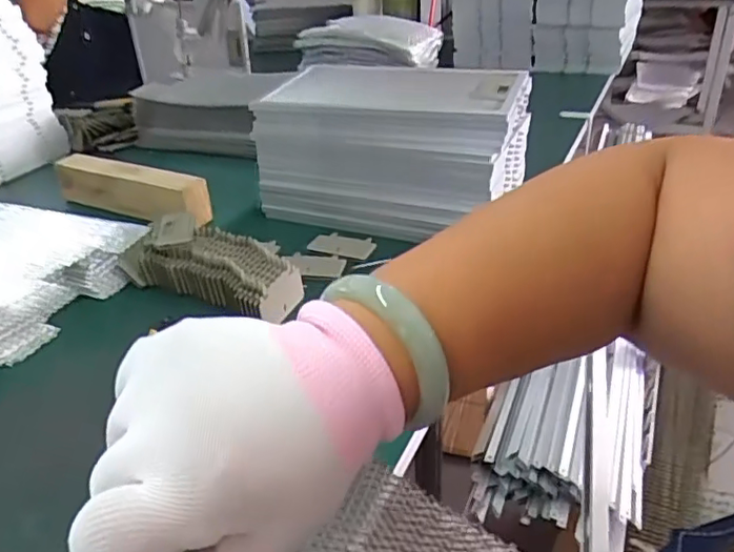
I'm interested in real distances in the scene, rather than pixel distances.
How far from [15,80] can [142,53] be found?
0.332 meters

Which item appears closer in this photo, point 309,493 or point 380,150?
point 309,493

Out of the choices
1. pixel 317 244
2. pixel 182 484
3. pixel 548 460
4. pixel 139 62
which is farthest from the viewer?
pixel 139 62

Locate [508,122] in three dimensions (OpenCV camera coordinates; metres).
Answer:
(0.162, -0.176, 0.710)

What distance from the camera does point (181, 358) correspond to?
0.225 meters

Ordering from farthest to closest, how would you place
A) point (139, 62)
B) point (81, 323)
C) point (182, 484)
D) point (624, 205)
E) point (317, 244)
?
point (139, 62) > point (317, 244) > point (81, 323) > point (624, 205) > point (182, 484)

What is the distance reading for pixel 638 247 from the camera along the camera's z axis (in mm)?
286

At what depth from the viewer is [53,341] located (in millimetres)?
673

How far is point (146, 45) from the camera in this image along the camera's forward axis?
132.5cm

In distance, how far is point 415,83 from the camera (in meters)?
0.933

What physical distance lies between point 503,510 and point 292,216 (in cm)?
47.8

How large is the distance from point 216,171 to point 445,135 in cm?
61.2

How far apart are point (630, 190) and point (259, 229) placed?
71.1 centimetres

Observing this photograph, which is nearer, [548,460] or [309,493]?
[309,493]

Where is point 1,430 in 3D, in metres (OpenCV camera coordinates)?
(-0.322, 0.136, 0.544)

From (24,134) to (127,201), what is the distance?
335 millimetres

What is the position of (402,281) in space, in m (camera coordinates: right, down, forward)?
(0.016, 0.002, 0.280)

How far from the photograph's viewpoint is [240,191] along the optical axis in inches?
47.90

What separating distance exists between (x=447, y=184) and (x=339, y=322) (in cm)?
52.9

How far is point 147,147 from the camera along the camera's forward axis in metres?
1.205

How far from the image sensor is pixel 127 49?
4.496ft

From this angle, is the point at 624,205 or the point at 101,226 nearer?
the point at 624,205

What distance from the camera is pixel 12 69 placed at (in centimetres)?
105.7
